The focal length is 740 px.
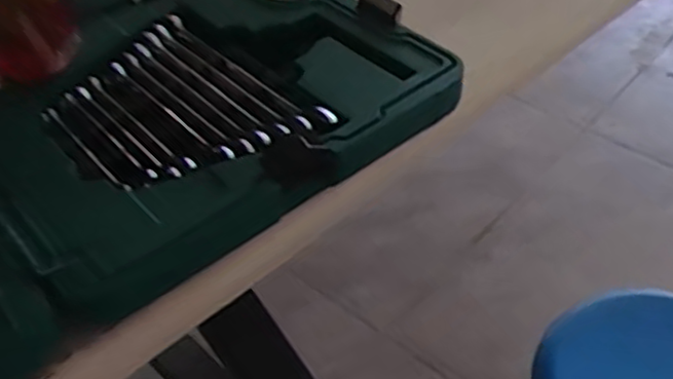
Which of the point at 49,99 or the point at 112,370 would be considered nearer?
the point at 112,370

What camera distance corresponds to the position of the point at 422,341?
4.652 feet

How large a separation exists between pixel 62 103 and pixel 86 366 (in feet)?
0.857

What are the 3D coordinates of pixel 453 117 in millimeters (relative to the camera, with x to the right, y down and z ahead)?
(102, -63, 647)

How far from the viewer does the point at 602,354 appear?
2.864 ft

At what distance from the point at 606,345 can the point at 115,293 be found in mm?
622

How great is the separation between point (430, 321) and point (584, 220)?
42.9 cm

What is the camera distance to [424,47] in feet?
2.190

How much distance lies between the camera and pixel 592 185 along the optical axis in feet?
5.310

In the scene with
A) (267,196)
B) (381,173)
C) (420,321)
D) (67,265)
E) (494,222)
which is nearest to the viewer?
(67,265)

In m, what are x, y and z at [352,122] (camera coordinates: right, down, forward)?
(0.013, -0.052, 0.578)

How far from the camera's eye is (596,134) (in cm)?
165.6

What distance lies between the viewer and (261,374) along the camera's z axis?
0.809 m

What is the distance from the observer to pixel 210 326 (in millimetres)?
774

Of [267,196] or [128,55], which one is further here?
[128,55]

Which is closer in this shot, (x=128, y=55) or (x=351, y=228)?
(x=128, y=55)

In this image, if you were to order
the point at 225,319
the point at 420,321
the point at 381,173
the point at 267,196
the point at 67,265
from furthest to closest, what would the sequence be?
1. the point at 420,321
2. the point at 225,319
3. the point at 381,173
4. the point at 267,196
5. the point at 67,265

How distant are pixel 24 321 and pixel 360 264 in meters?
1.146

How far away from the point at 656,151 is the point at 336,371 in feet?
2.916

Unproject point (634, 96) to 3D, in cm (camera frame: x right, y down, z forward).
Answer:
(75.4, -23.7, 187.7)

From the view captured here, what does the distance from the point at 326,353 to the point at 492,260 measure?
0.417 metres

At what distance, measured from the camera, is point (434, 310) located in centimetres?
144.8

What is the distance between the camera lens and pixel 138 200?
20.98 inches
